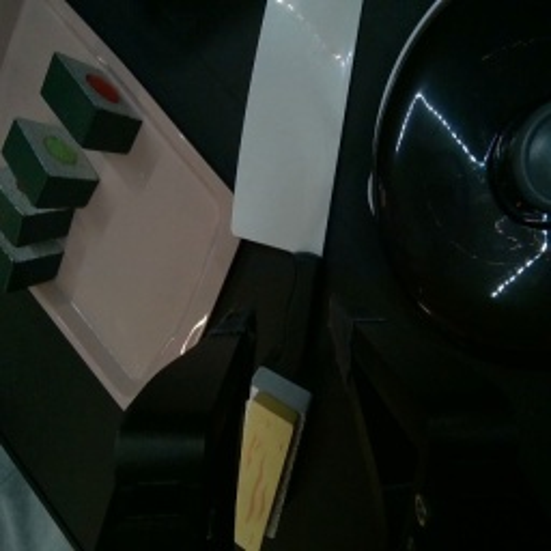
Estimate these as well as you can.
distance from the cleaver located at column 295, row 140 to the spot at pixel column 530, row 435 is roughly 163 millimeters
The depth of the spot at pixel column 78, row 188 minus the depth of the spot at pixel column 319, row 48 comes out to 49 millimeters.
From the camera's viewpoint, the closer of the spot at pixel column 530, row 435 and the spot at pixel column 119, row 134 is the spot at pixel column 530, row 435.
